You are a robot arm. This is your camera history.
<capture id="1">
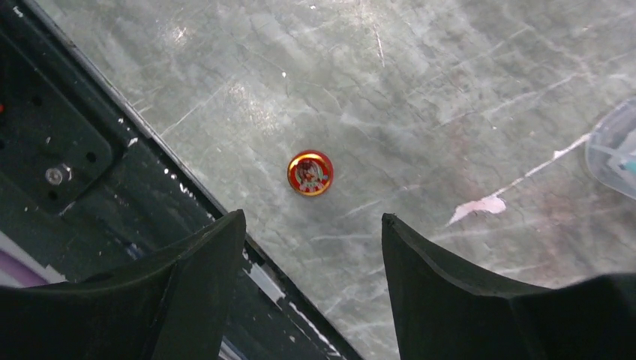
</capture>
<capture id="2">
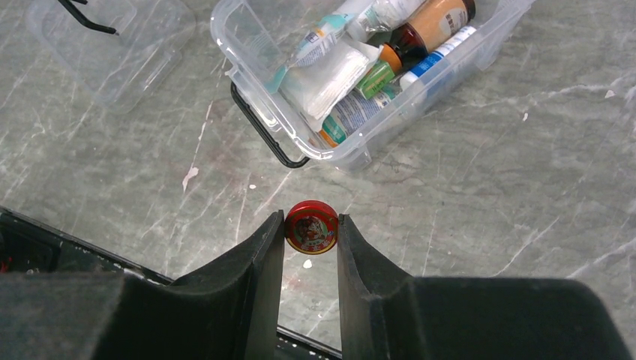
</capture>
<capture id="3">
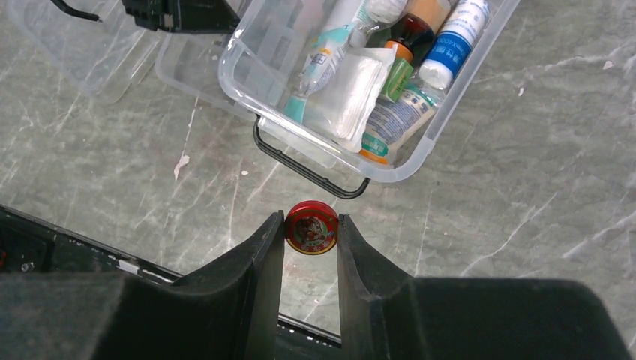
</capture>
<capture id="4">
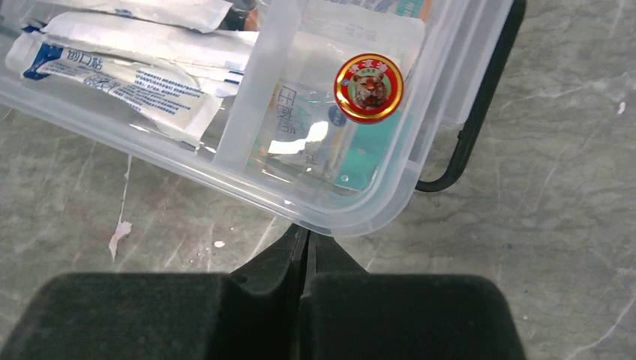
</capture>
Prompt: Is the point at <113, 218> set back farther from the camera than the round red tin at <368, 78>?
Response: Yep.

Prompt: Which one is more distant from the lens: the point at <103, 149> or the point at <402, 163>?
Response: The point at <103, 149>.

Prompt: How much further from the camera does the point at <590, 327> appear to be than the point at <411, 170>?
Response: 103 mm.

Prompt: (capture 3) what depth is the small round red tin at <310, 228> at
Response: 148 mm.

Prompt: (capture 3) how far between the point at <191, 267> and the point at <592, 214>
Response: 408 mm.

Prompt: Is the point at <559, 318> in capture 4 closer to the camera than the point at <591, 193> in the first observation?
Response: Nope.

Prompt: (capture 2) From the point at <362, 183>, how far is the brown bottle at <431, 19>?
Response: 169 mm.

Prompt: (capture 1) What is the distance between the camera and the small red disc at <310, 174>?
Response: 185 mm.

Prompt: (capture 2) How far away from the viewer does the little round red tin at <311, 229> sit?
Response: 150 mm.

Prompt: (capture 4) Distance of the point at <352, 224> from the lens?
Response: 110 mm.

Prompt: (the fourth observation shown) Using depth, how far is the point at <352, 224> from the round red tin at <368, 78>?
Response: 52 mm.

